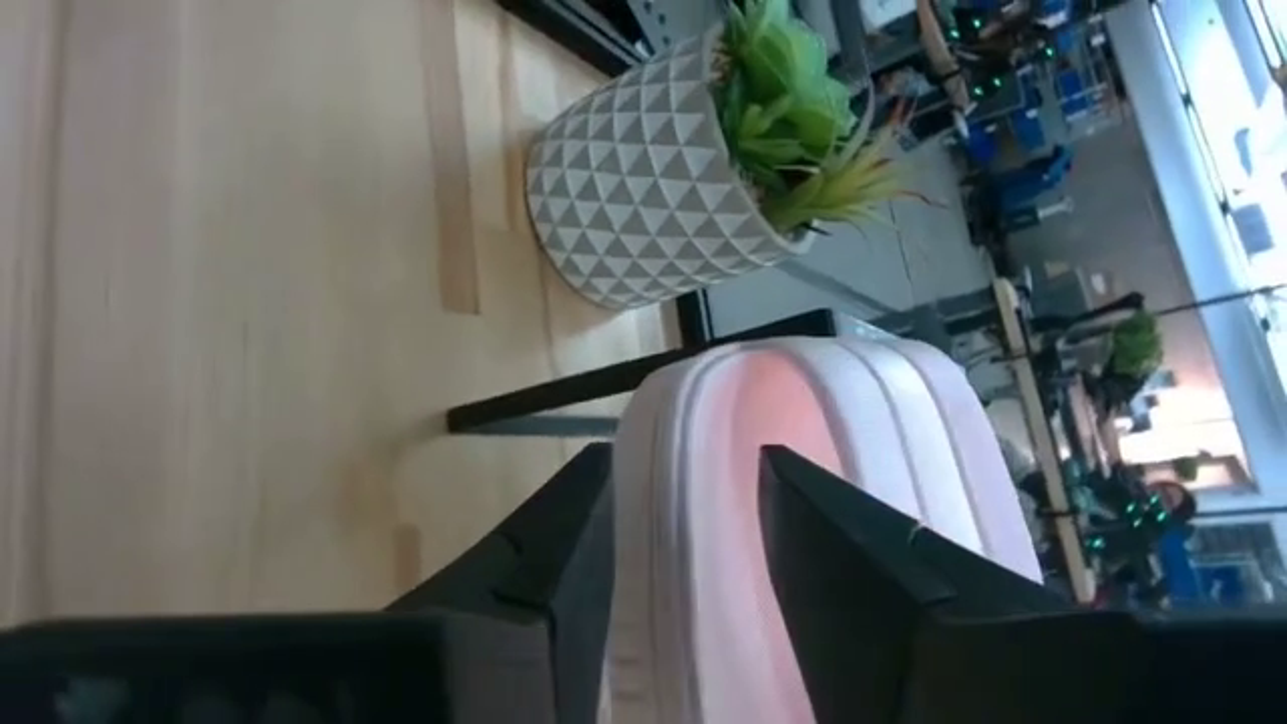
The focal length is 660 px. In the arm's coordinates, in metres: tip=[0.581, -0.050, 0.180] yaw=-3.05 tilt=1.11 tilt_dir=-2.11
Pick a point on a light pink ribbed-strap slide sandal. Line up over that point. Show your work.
Light pink ribbed-strap slide sandal: pixel (869, 405)
Where the gripper would land: (250, 568)
Error right in the picture ≈ 0.055 m
Error up in the picture ≈ 0.026 m
Picture right, in the arm's axes = (cos(yaw), sin(yaw)) = (cos(-3.05), sin(-3.05)) = (-0.996, -0.091)
Picture up, in the arm's axes = (-sin(yaw), cos(yaw)) = (0.091, -0.996)
Move = error right × picture right + error up × picture up = 0.055 × (-0.996, -0.091) + 0.026 × (0.091, -0.996) = (-0.052, -0.031) m
New position = tip + move = (0.581, -0.050) + (-0.052, -0.031) = (0.529, -0.081) m
Length of the move = √((-0.052)² + (-0.031)²) = 0.061 m
Lined up to begin with (within 0.02 m)? 0.061 ≥ 0.02, so no
